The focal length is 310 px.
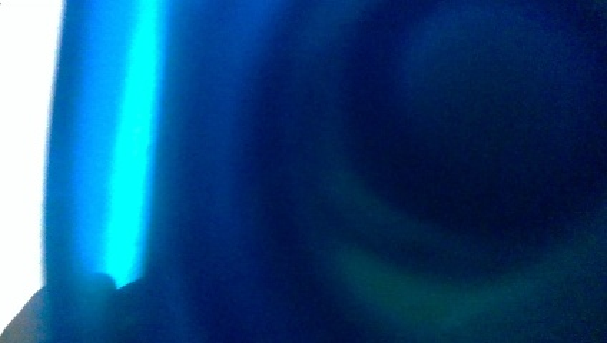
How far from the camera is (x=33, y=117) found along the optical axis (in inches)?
9.56

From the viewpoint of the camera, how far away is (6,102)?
9.77 inches

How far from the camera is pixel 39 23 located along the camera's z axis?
25.8 cm

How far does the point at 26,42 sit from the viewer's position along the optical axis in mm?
256
